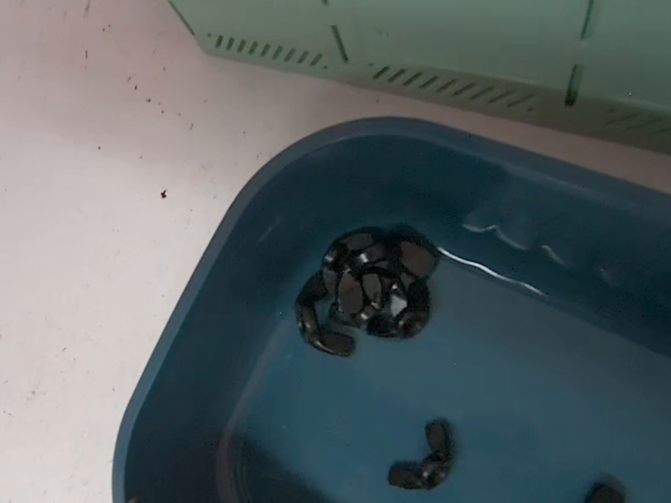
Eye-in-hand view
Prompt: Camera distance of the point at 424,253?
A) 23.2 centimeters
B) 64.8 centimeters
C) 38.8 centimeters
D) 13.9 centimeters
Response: A

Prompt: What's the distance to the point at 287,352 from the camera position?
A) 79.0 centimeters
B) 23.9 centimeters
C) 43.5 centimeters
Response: B

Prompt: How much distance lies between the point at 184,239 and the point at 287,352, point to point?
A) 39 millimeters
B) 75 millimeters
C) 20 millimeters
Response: B

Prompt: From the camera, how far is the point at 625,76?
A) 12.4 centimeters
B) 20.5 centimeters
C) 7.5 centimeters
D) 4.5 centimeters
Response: B

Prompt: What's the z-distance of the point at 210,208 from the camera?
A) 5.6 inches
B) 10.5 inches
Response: B

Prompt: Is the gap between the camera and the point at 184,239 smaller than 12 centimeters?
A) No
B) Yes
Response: A

